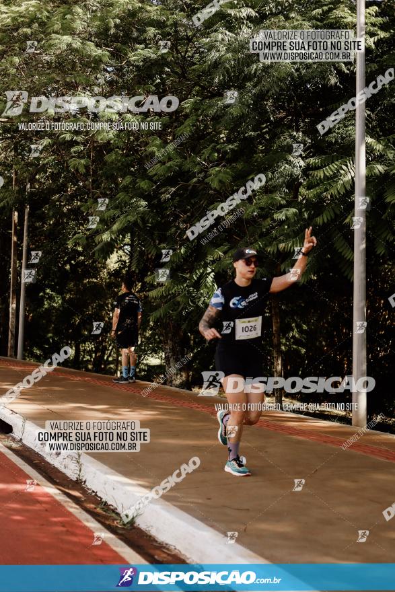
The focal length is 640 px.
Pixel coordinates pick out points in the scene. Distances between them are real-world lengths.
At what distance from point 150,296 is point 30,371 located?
18.2 feet

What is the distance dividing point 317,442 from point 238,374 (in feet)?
7.68

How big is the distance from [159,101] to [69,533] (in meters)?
11.0

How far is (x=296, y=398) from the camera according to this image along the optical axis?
1769 centimetres

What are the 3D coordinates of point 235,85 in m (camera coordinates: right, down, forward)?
(0.71, -3.92, 11.85)

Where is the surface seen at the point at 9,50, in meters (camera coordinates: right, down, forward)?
(-4.53, -5.92, 15.33)

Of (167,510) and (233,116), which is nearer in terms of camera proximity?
(167,510)

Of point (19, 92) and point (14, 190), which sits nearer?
point (19, 92)

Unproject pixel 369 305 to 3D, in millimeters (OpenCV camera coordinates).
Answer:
(3662, 193, 13547)

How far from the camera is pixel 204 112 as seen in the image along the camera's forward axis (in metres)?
12.1

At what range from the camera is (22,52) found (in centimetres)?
1488

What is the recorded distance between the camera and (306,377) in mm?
16234

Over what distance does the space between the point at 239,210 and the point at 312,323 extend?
15.4 ft

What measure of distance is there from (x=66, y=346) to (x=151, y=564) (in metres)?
20.5

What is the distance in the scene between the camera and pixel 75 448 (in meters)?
7.34

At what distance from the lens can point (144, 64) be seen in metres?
13.4

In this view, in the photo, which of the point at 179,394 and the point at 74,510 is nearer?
the point at 74,510

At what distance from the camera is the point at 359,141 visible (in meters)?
8.95

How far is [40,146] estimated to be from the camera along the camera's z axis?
46.4 feet

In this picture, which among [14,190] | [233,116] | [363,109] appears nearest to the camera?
[363,109]

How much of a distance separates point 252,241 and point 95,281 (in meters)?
13.7

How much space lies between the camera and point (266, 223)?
10859 millimetres

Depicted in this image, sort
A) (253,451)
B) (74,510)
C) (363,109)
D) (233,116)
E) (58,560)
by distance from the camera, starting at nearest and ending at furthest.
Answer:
(58,560)
(74,510)
(253,451)
(363,109)
(233,116)
